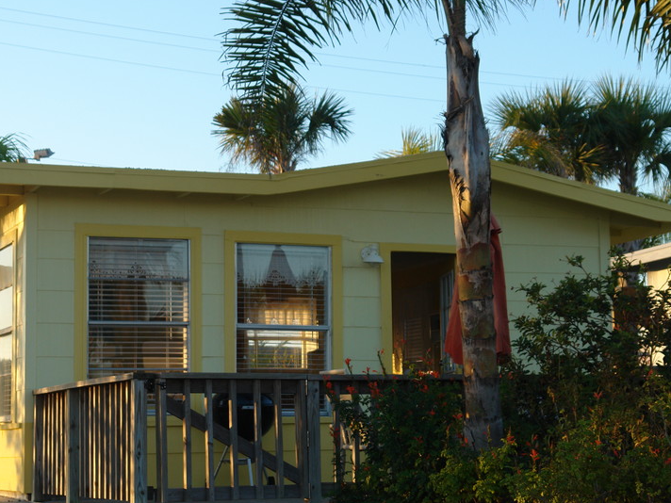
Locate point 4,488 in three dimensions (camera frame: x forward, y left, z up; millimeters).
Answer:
(11657, 3561, -2548)

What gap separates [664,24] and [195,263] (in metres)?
5.22

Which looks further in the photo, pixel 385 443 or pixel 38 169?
pixel 38 169

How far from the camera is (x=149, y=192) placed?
11.3m

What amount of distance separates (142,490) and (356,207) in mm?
4712

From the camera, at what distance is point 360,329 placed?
1192cm

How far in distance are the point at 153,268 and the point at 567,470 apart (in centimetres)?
622

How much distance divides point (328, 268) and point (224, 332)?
1375 mm

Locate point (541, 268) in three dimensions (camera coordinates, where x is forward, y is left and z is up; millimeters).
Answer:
(12659, -2403, -204)

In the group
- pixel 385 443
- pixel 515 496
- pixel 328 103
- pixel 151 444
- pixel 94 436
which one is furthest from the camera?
pixel 328 103

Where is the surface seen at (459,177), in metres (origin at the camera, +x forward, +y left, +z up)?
(7.41, -0.85, 0.50)

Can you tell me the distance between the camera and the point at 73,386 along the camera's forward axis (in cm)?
937

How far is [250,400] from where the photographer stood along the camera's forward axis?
443 inches

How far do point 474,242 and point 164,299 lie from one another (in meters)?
4.87

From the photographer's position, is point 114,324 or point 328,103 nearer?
point 114,324

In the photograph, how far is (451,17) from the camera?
7754 millimetres

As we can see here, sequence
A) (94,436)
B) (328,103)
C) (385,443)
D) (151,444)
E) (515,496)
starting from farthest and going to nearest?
1. (328,103)
2. (151,444)
3. (94,436)
4. (385,443)
5. (515,496)

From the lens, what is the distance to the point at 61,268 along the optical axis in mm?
10981

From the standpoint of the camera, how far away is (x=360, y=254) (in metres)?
12.0

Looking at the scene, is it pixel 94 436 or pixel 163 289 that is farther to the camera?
pixel 163 289

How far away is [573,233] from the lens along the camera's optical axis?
12.9 metres

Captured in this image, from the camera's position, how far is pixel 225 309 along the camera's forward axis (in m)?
11.5

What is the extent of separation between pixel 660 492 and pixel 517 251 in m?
6.73
